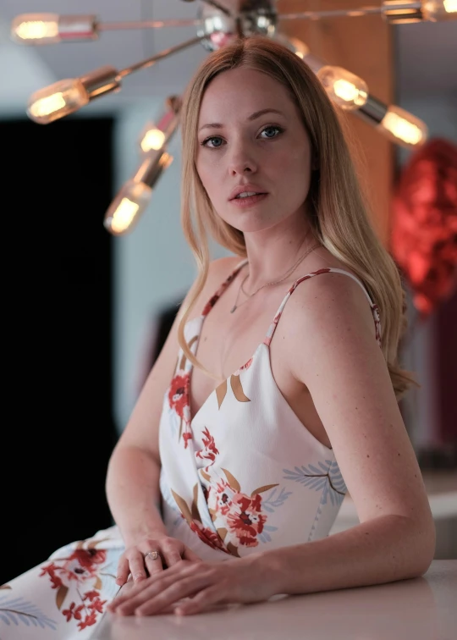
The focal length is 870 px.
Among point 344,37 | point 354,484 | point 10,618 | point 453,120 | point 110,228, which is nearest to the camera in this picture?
point 354,484

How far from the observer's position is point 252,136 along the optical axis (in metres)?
1.39

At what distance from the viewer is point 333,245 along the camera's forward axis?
142 cm

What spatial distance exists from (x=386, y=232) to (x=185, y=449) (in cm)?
155

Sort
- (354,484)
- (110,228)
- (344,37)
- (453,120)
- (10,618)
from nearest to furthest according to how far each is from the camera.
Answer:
(354,484) < (10,618) < (110,228) < (344,37) < (453,120)

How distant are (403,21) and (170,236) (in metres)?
3.22

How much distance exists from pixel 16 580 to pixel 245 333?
1.92 feet

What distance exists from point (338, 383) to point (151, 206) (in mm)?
3519

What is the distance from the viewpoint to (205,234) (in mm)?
1636

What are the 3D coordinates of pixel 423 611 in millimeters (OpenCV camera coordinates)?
(219, 327, 970)

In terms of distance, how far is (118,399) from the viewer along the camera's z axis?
5016 millimetres

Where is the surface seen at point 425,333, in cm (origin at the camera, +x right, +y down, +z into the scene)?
(103, 7, 454)

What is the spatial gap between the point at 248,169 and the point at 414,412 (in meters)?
1.93

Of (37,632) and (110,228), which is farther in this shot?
(110,228)

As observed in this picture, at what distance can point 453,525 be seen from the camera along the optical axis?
2.23 m

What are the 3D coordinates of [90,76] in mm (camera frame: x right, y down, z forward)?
(-253, -445, 1583)

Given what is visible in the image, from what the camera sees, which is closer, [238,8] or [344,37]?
[238,8]

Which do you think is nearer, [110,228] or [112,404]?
[110,228]

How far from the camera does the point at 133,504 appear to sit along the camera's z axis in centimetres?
153

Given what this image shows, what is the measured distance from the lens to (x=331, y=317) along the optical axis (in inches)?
49.8

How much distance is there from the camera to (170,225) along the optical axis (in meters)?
4.67

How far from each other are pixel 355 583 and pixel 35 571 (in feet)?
2.26

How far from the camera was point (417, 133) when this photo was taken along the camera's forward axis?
170 cm
